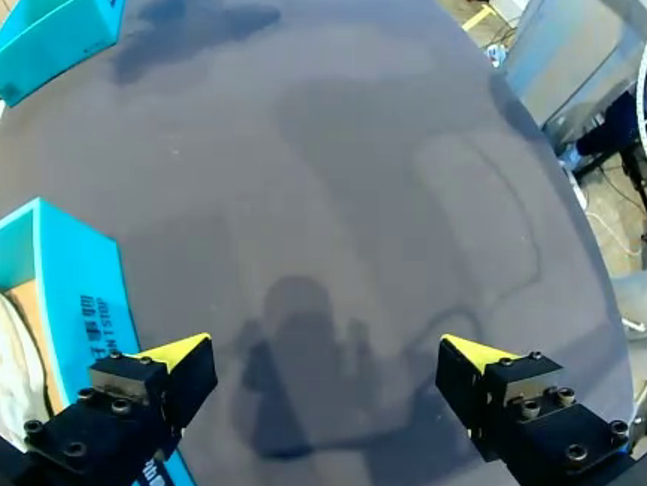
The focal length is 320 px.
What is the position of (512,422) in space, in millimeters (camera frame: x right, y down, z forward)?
(45, 44, 57)

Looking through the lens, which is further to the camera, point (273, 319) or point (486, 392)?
point (273, 319)

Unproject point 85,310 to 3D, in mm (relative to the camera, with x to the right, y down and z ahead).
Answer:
(-213, 65, 220)

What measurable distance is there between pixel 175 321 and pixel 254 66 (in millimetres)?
360

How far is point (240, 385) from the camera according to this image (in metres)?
0.296

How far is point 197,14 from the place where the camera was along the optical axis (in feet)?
1.427

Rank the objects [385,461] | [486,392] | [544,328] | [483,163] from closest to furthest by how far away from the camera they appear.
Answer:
[486,392] < [385,461] < [544,328] < [483,163]

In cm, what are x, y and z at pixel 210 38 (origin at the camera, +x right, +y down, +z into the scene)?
(-18.9, -33.5, 41.6)

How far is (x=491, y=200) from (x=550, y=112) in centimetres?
58.6

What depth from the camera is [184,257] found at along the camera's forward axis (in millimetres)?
326

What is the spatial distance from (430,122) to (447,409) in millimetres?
364

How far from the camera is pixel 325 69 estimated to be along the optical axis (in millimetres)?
406

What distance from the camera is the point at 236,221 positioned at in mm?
341

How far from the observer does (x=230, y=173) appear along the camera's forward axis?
0.355 meters

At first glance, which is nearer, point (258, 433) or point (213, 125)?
point (258, 433)

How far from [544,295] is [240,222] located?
0.394m

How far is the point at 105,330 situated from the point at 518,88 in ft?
3.282

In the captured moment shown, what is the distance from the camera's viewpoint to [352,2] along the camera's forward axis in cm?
46.1

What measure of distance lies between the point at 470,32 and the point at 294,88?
193.9 cm

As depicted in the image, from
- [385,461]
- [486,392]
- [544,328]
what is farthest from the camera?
[544,328]

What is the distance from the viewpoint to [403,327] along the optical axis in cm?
32.2

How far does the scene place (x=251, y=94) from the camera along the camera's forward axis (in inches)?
15.23

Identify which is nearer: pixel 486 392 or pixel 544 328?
pixel 486 392
